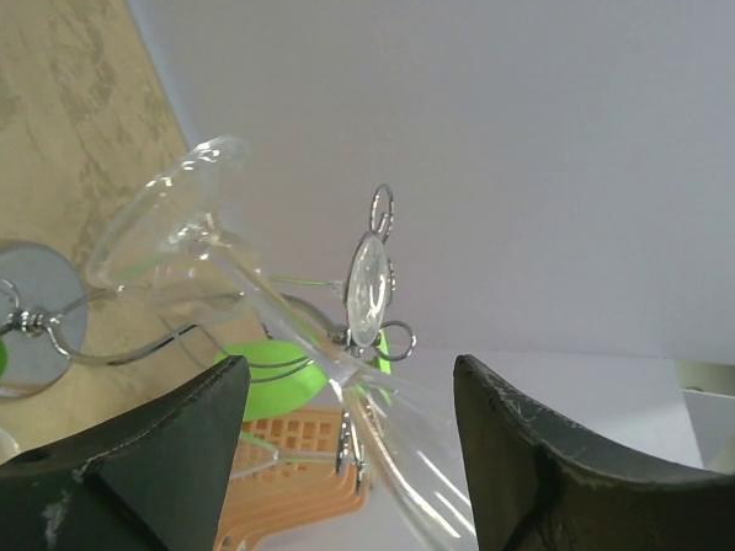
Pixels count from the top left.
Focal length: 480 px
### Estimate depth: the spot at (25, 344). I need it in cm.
43.4 cm.

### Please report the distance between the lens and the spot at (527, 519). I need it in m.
0.079 m.

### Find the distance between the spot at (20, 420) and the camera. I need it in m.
0.453 m.

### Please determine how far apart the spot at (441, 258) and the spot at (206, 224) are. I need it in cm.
76.7 cm.

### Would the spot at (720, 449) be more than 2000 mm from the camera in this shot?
No.

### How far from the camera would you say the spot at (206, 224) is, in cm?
15.8 cm.

